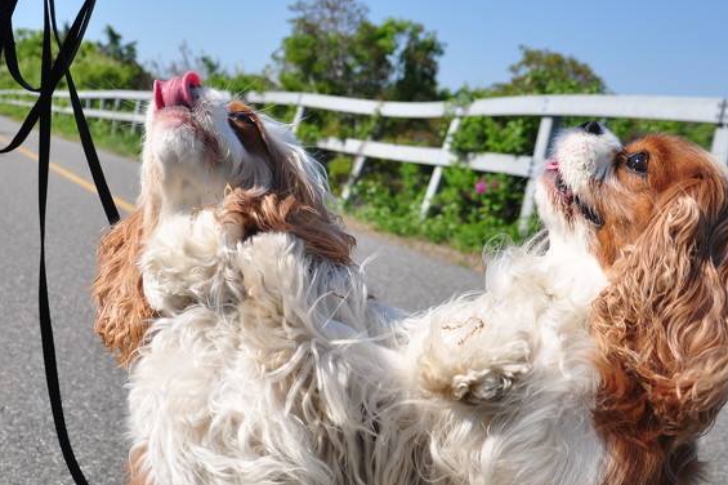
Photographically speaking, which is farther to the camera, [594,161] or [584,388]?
[594,161]

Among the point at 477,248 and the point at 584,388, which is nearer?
the point at 584,388

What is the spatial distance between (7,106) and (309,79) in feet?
69.9

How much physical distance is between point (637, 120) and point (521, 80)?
4.87 m

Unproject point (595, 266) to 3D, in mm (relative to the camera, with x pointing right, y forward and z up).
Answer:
(537, 2069, -58)

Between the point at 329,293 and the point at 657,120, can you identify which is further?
the point at 657,120

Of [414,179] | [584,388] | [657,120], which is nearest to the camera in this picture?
[584,388]

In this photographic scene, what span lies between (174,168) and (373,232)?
22.0 feet

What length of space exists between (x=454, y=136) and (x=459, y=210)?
2.77 feet

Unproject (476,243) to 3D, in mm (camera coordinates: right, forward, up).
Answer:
(996, 7882, -13)

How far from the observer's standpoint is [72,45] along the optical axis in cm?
232

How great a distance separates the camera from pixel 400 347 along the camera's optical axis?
2.02 m

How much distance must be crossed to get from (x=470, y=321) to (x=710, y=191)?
0.63 metres

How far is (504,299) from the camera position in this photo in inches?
80.6

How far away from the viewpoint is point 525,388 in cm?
183

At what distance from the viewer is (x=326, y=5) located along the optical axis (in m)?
16.2

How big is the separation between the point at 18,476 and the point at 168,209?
1438 millimetres

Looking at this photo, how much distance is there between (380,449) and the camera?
1859 millimetres

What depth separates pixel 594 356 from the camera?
1.88 metres

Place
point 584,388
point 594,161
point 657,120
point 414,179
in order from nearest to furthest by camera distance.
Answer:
point 584,388 < point 594,161 < point 657,120 < point 414,179

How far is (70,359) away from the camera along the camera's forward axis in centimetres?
429

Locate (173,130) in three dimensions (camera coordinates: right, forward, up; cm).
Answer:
(-45, 201, 26)

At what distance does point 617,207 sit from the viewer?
210 cm
